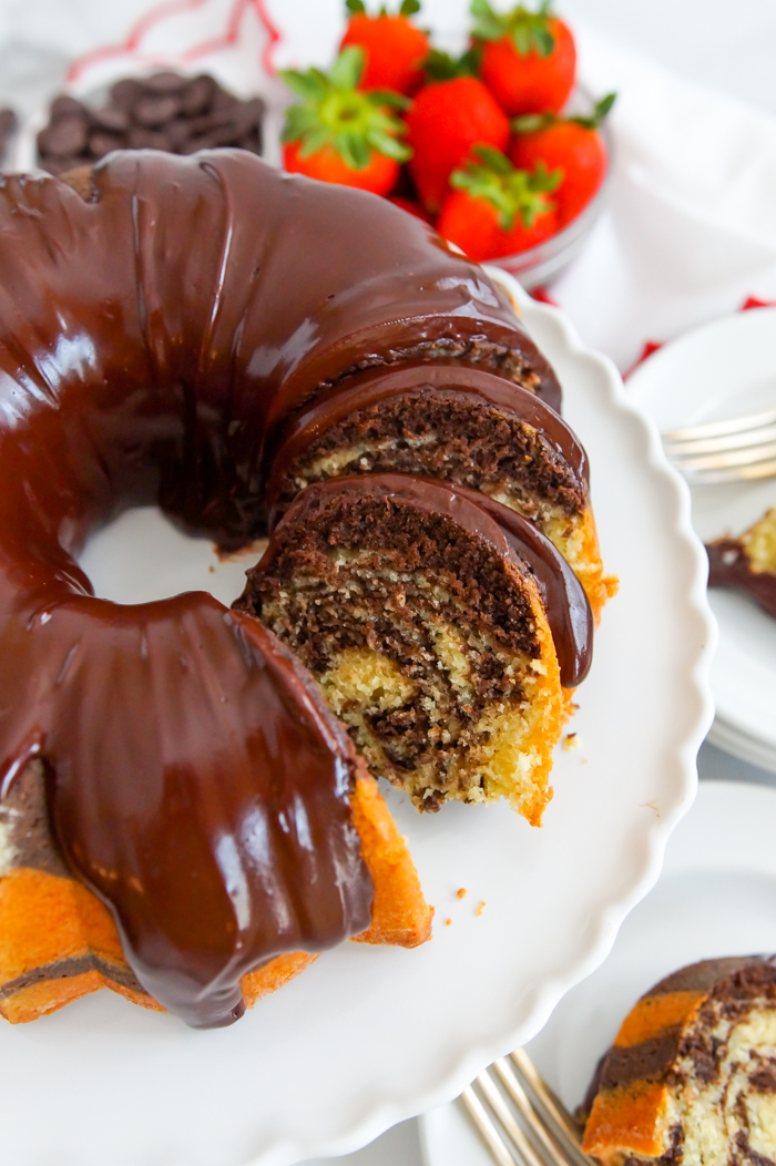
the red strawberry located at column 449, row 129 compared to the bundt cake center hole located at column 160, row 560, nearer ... bundt cake center hole
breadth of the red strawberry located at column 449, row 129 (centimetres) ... 3.7
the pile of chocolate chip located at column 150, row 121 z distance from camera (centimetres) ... 58.4
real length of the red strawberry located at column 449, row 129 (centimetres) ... 5.3
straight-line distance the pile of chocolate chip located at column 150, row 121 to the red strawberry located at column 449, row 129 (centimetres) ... 11.8
